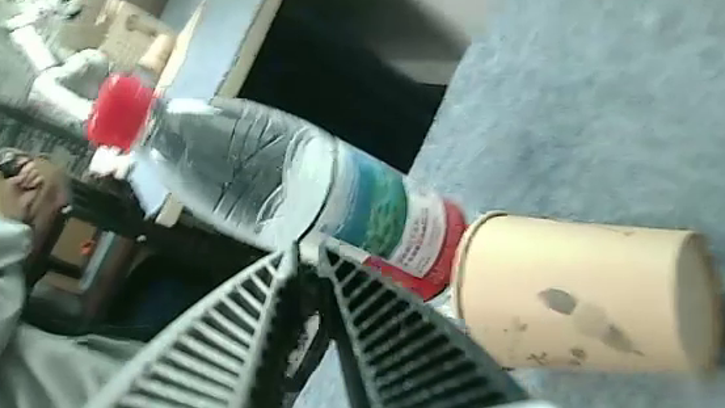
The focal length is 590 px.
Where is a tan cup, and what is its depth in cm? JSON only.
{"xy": [551, 293], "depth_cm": 21.0}
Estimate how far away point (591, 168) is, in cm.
29.9
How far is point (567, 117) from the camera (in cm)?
32.6
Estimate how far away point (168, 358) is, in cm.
9.4
